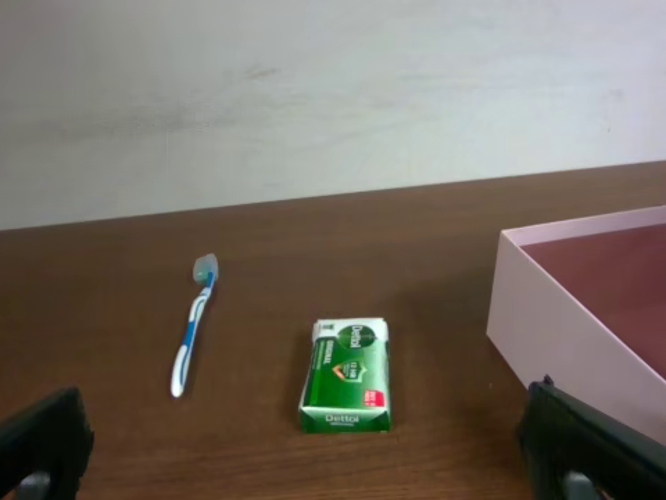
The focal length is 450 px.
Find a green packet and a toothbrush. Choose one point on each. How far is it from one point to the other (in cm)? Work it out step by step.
Green packet: at (344, 397), depth ≈ 28.1 cm
Toothbrush: at (206, 271), depth ≈ 46.2 cm
Difference across the image ≈ 14.6 cm
Depth difference = 46.2 - 28.1 = 18.1 cm
Straight-line distance = sqrt(difference across the image^2 + depth difference^2) = sqrt(14.6^2 + 18.1^2) = 23.3 cm
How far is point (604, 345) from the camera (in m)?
0.219
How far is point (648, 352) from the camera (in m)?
0.318
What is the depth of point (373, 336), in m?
0.323
